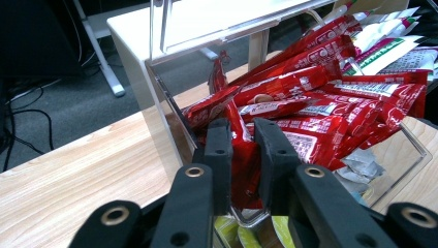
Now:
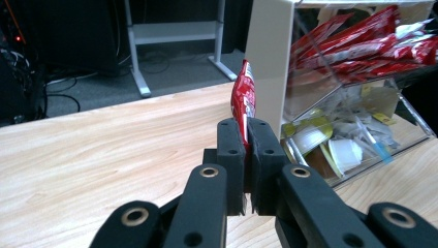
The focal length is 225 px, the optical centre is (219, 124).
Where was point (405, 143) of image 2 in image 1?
[392, 169]
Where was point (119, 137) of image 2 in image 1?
[34, 211]
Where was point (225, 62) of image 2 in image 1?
hidden
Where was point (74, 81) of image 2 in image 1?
[41, 90]
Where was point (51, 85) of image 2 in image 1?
[15, 100]
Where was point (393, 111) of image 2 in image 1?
hidden
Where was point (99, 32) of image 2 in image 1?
[49, 34]
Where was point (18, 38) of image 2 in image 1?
out of view
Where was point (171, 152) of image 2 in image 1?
hidden
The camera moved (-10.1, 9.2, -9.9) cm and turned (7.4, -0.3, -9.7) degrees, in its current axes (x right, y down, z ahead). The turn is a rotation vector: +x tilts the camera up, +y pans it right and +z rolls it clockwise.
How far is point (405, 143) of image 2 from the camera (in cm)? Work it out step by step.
In image 1: (392, 169)
Lens distortion: small
Corrected for the turn = (392, 169) rotated by (-7.4, 0.3, 9.7) degrees = (389, 231)
Disparity in y = 231 − 143 = 88 px
Pixels from centre = 231 − 124 = 107 px
Depth = (focal length × move down − pixels from centre × move ahead) ÷ disparity = (225 × 9.2 − 107 × (-9.9)) ÷ 88 = (2070 − (-1059.3)) ÷ 88 = 3129.3 ÷ 88 = 35.6 cm
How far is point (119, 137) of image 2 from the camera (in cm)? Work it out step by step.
In image 1: (34, 211)
Lens distortion: small
Corrected for the turn = (34, 211) rotated by (-7.4, 0.3, 9.7) degrees = (11, 211)
Disparity in x = 11 − 119 = -108 px
Pixels from centre = 11 − 219 = -208 px
Depth = (focal length × move right − pixels from centre × move ahead) ÷ disparity = (225 × (-10.1) − (-208) × (-9.9)) ÷ (-108) = (-2272.5 − 2059.2) ÷ (-108) = -4331.7 ÷ (-108) = 40.1 cm
